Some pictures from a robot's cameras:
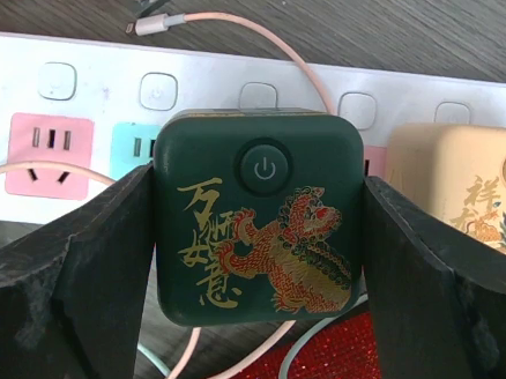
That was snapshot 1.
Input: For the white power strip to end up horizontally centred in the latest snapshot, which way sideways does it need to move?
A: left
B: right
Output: B: right
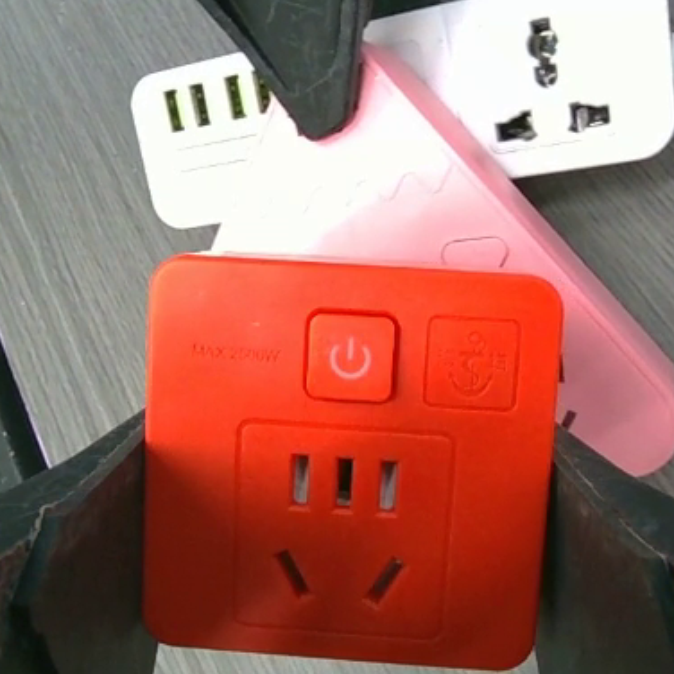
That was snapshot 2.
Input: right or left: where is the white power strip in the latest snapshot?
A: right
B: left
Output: A: right
